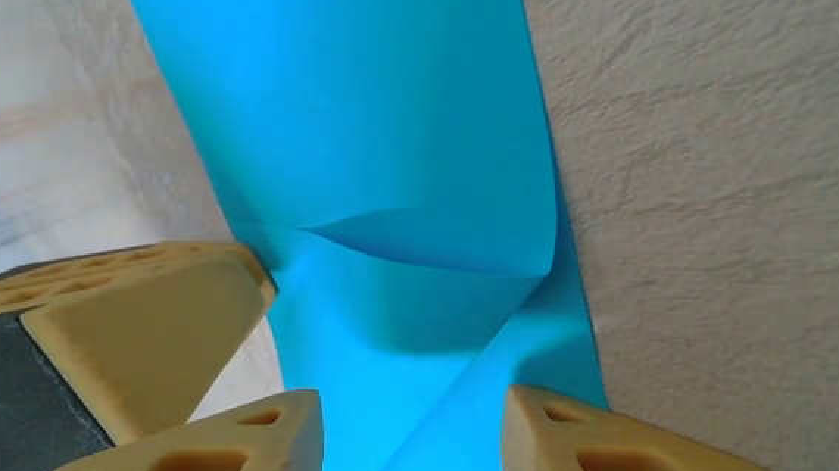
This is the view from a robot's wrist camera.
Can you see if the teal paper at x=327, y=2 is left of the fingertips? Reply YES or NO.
YES
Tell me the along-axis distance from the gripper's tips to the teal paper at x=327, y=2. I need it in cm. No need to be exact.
2 cm
